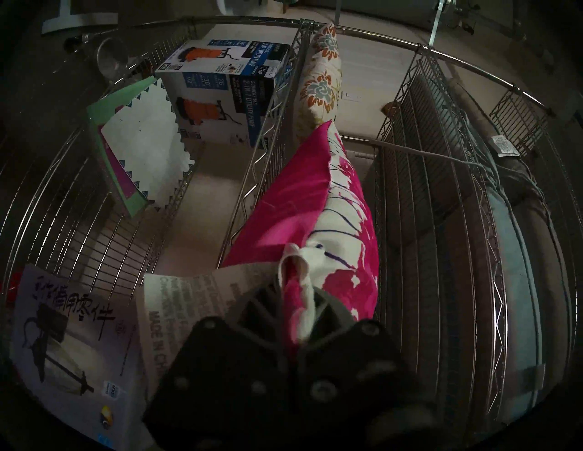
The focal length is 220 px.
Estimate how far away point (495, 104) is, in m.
1.285
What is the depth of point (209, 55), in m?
0.536
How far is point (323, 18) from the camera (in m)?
1.635
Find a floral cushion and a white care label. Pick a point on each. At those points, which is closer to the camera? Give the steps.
Floral cushion: pixel (316, 99), depth ≈ 45.4 cm
White care label: pixel (501, 143), depth ≈ 38.9 cm
Comparison: 38.9 < 45.4
Answer: white care label
